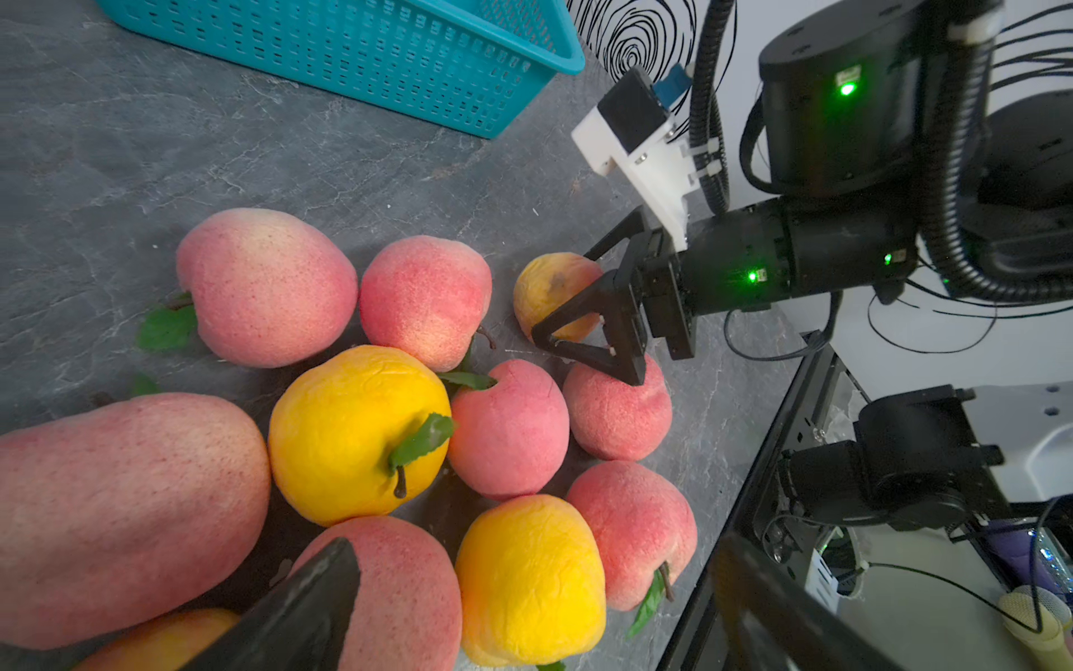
Looking at the gripper camera image, is the big pink peach at pixel (512, 420) narrower than 50 mm? True or false?
Answer: False
quick depth q: does the turquoise basket at pixel (452, 64) need to go farther from the cam or closer to the cam to get to the big pink peach at pixel (512, 420)?
Answer: Closer
To be placed on the orange peach at pixel (426, 280), does the turquoise basket at pixel (452, 64) have to go down or up in the frame?
Answer: Down
depth check: moving the orange peach at pixel (426, 280) to the turquoise basket at pixel (452, 64), does it go closer to the camera or farther from it?
Answer: Farther
Compared with the big pink peach at pixel (512, 420), is the orange peach at pixel (426, 280) down or up in the picture?
Answer: Up
